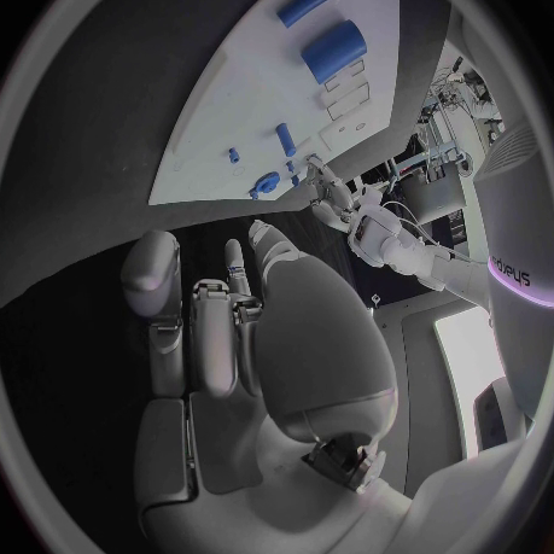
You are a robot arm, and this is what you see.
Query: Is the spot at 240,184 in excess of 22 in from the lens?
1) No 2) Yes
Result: 1) No
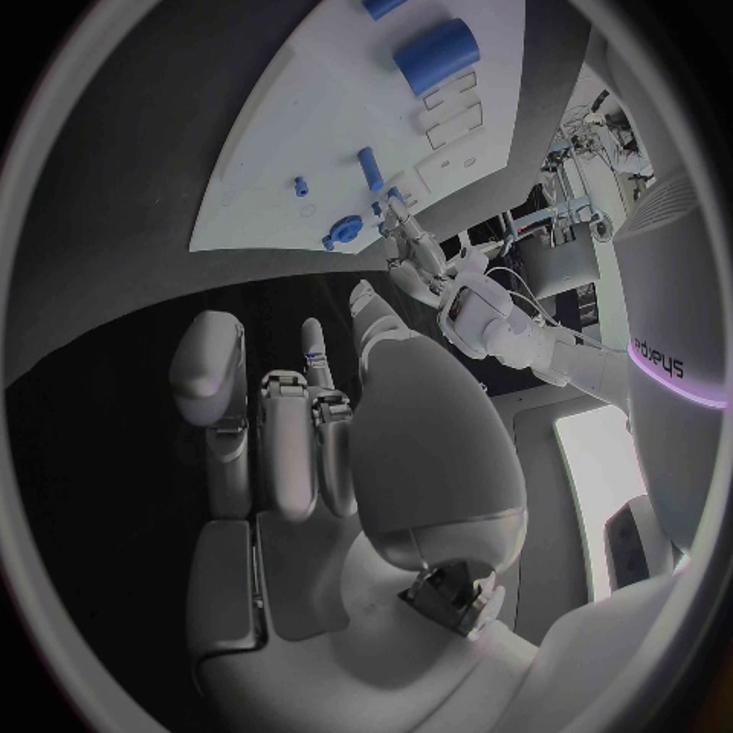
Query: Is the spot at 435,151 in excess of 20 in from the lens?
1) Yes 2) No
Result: 2) No
